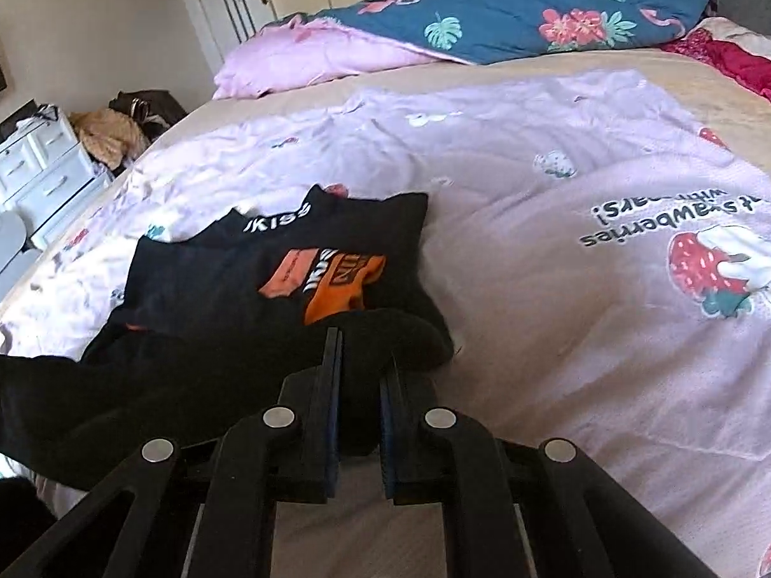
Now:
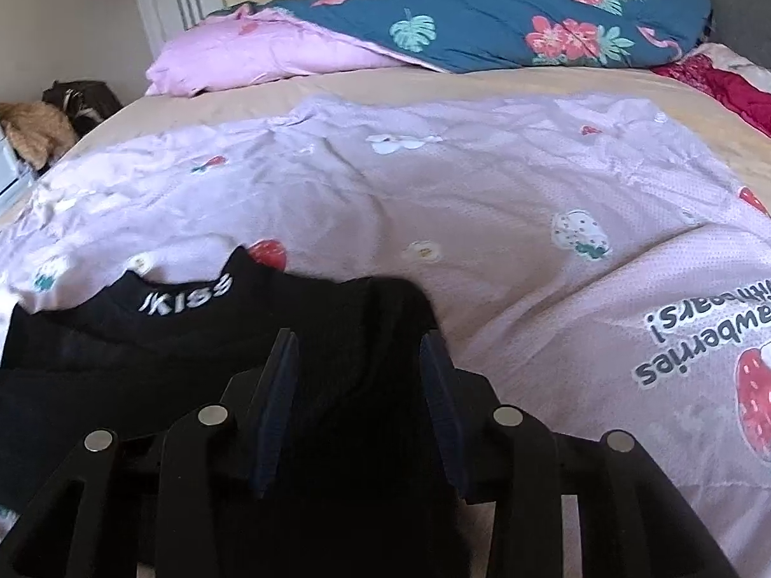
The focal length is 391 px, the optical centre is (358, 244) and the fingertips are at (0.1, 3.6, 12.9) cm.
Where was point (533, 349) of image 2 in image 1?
[507, 227]
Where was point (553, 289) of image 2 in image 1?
[527, 195]
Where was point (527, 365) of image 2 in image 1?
[502, 235]
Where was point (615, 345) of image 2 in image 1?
[567, 225]
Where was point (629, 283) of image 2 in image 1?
[585, 190]
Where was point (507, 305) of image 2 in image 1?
[491, 203]
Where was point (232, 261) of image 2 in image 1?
[310, 194]
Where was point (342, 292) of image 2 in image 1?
[383, 204]
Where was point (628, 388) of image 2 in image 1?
[572, 247]
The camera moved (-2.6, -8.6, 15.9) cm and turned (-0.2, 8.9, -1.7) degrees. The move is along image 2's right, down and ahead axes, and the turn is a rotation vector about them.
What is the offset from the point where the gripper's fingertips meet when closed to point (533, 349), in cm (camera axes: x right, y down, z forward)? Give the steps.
Same point in image 1: (507, 227)
Lens distortion: too large to triangulate
Depth by eye ≈ 24.0 cm
Right of the camera ≈ 11.9 cm
Down from the camera ≈ 7.1 cm
From the fingertips = (right, down, depth) - fingertips = (11.9, 7.1, 24.0) - (0.1, 3.6, 12.9) = (11.8, 3.5, 11.1) cm
Is that point where the fingertips would close? no
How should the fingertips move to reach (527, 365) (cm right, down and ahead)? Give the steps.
Same point in image 1: (502, 235)
Lens distortion: too large to triangulate
Depth by eye ≈ 23.2 cm
Right of the camera ≈ 11.1 cm
Down from the camera ≈ 8.0 cm
From the fingertips = (right, down, depth) - fingertips = (11.1, 8.0, 23.2) - (0.1, 3.6, 12.9) = (11.0, 4.4, 10.3) cm
Is that point where the fingertips would close? no
